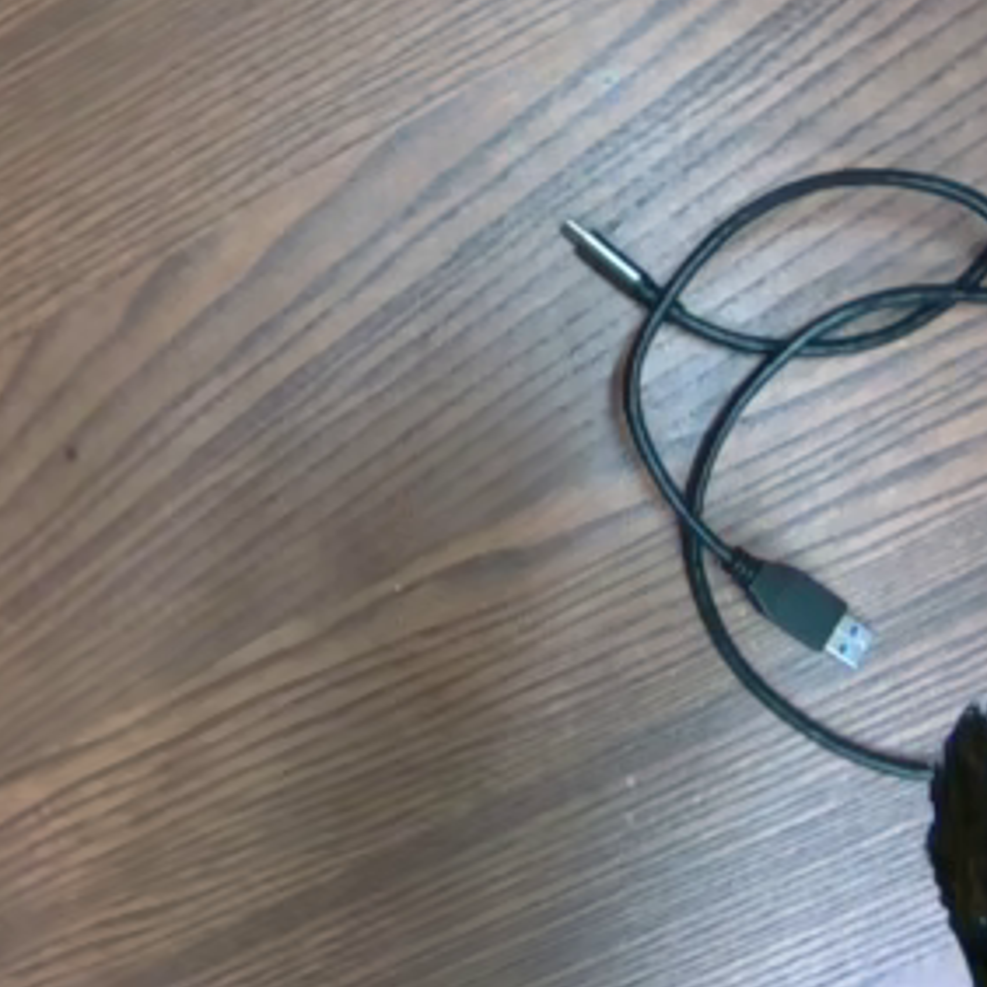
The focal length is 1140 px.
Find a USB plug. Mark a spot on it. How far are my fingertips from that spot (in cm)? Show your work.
Where the fingertips would meet: pixel (387, 769), depth ≈ 9.5 cm
USB plug: pixel (796, 603), depth ≈ 32.0 cm
Forward = object depth - fingertip depth = 32.0 - 9.5 = 22.5 cm
Right of the fingertips ≈ 11.3 cm
Down from the fingertips ≈ 3.3 cm
Straight-line distance = √(forward² + right² + down²) = √(22.5² + 11.3² + 3.3²) = 25.4 cm
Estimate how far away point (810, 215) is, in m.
0.33
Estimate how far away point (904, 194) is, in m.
0.33
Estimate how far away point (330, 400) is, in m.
0.35
